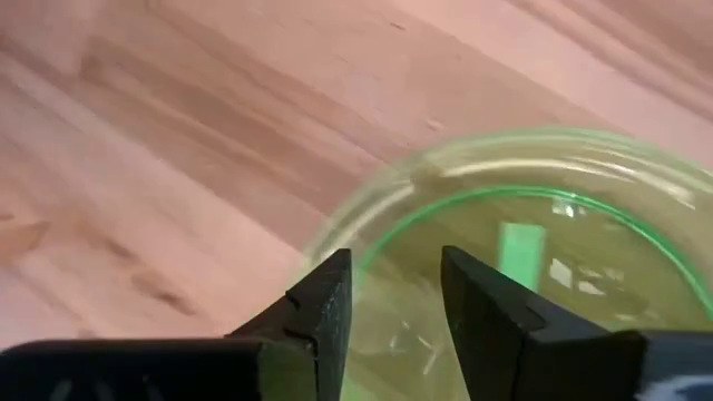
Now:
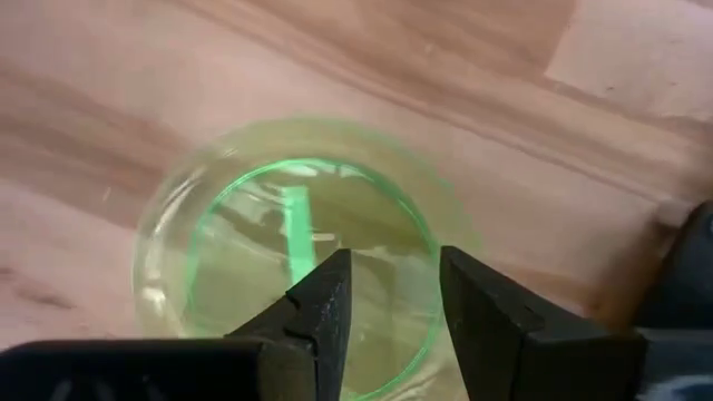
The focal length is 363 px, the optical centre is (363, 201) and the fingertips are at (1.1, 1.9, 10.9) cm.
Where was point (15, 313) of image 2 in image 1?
[130, 305]
